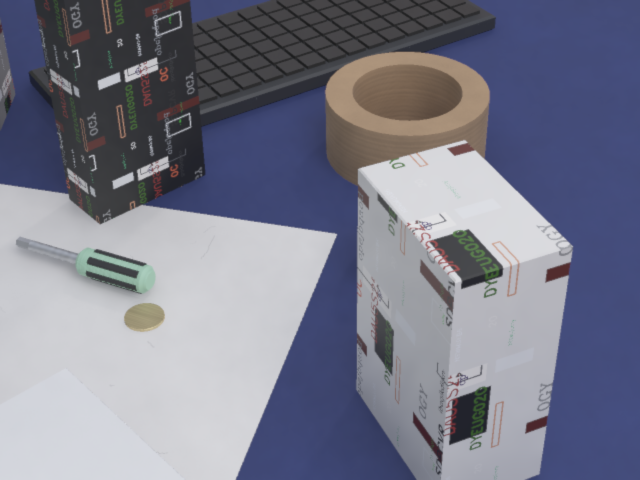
(1) What depth does the camera see the screwdriver at (100, 265) at? Tell me briefly.
Solution: Roughly 716 mm from the viewpoint.
(2) What depth does the camera see the coin at (144, 317) at? Tell me briefly.
Solution: Roughly 700 mm from the viewpoint.
(3) What depth does the camera see the surface at (576, 271) at? Tell me briefly.
Solution: Roughly 732 mm from the viewpoint.
(4) What depth does the camera see the surface at (380, 113) at? Tell me briefly.
Solution: Roughly 865 mm from the viewpoint.
(5) What depth does the camera see the box at (457, 314) at? Tell me briefly.
Solution: Roughly 506 mm from the viewpoint.
(6) What depth does the camera see the surface at (613, 55) at? Tell me briefly.
Solution: Roughly 948 mm from the viewpoint.
